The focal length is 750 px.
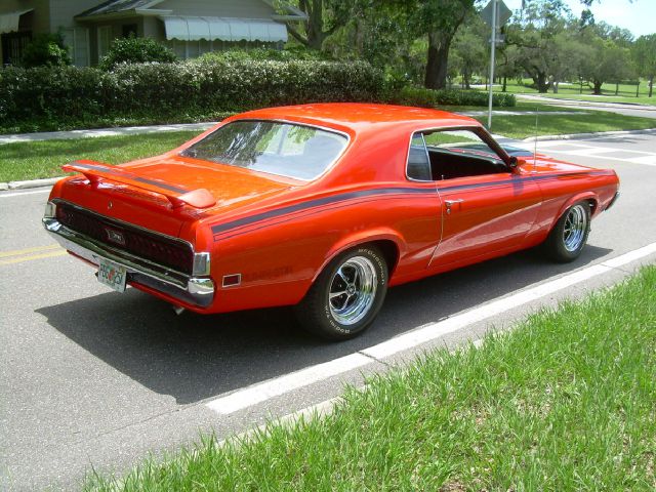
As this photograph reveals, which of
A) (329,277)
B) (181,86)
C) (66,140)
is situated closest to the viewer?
(329,277)

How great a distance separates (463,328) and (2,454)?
3128 millimetres

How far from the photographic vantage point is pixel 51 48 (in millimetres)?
23641

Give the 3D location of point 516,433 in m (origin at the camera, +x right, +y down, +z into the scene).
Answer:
(0.86, 0.86, 3.44)

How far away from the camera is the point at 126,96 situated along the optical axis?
59.1 feet

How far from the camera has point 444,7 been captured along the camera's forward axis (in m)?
25.7

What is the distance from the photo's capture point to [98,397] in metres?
4.07

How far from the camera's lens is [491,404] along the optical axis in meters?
3.78

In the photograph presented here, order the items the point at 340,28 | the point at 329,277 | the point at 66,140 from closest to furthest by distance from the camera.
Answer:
the point at 329,277 < the point at 66,140 < the point at 340,28

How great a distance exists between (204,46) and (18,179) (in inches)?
749

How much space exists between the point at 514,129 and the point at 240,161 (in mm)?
16112

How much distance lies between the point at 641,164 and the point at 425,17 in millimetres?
13401

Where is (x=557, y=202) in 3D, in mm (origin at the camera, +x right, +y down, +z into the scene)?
(2003, -381, 6574)

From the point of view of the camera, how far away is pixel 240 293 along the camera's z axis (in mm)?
4301

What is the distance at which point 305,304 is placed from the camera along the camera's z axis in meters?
4.73

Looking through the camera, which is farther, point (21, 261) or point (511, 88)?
point (511, 88)

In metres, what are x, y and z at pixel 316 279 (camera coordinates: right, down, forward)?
(-0.07, 0.21, 4.68)

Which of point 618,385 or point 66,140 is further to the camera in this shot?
point 66,140

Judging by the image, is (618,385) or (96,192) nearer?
(618,385)

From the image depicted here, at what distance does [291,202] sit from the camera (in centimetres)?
454

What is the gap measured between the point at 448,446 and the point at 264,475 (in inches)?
33.3

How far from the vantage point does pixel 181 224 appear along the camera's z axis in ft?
13.9

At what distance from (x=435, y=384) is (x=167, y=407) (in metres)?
1.42
